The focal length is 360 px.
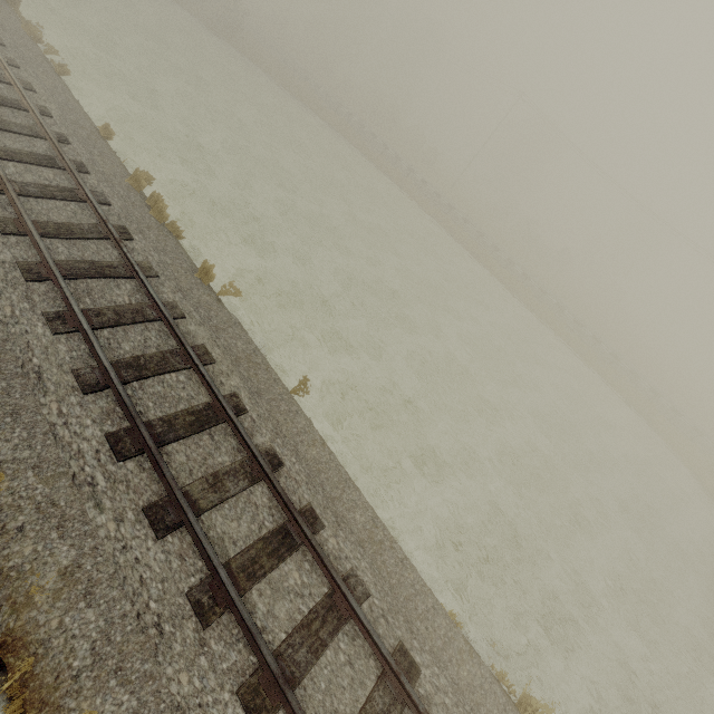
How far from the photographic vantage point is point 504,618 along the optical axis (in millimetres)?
9094

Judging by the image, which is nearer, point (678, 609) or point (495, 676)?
point (495, 676)

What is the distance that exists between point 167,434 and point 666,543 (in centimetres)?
2064

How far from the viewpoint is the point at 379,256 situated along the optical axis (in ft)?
68.7

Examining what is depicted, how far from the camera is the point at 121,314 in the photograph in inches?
296

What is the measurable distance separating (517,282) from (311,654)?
103 ft

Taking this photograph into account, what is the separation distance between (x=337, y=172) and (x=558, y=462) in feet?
80.1

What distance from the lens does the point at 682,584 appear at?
560 inches

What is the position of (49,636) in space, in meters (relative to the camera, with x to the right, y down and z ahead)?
(-3.76, 3.42, 4.36)

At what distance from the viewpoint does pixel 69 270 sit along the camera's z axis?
7555mm

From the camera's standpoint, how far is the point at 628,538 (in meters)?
14.5

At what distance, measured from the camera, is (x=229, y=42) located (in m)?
34.9

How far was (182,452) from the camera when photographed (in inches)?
252

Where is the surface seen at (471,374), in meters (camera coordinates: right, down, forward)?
(5.51, 0.83, 17.19)

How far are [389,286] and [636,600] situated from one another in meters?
15.9

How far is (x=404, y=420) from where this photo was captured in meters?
12.4

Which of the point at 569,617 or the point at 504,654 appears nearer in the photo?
the point at 504,654

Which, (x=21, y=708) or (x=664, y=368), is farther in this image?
(x=664, y=368)

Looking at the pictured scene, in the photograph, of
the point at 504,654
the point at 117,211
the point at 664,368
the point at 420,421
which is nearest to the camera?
the point at 504,654

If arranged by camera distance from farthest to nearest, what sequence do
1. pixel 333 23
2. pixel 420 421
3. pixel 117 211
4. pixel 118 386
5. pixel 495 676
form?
pixel 333 23
pixel 420 421
pixel 117 211
pixel 495 676
pixel 118 386

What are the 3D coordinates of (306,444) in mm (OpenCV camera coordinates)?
(-1154, 1991, 8117)
